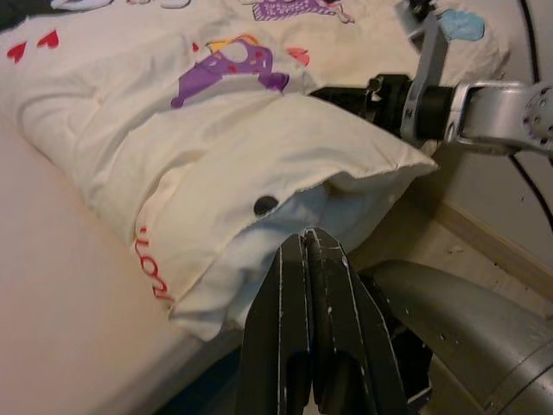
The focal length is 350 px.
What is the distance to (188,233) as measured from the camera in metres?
0.256

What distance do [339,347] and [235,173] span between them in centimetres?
20.9

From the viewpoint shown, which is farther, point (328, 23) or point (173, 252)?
point (328, 23)

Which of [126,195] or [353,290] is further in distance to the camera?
[126,195]

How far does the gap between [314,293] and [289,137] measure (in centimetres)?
22.2

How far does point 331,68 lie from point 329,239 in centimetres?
48.9

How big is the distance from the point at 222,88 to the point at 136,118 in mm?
81

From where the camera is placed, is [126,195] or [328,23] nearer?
[126,195]

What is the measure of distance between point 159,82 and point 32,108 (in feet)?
0.411

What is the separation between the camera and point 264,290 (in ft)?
0.263

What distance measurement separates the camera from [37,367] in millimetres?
269

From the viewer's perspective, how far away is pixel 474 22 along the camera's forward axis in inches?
25.06

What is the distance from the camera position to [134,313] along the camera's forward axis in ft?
0.986

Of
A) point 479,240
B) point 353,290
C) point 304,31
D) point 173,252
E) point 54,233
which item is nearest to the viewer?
point 353,290

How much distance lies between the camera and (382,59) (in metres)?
0.562

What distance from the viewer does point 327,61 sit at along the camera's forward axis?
0.537 meters

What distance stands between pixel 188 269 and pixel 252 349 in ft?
0.693

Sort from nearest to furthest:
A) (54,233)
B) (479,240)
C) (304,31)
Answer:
(54,233) < (304,31) < (479,240)

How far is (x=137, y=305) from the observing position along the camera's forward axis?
0.305 m

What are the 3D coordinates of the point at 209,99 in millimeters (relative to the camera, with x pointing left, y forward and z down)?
(64, 319, -98)

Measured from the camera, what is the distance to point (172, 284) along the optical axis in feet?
0.889

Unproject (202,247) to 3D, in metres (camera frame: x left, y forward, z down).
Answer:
(0.055, 0.253, 0.028)

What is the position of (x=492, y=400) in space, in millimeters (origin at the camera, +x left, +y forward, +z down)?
(-193, 324, 174)
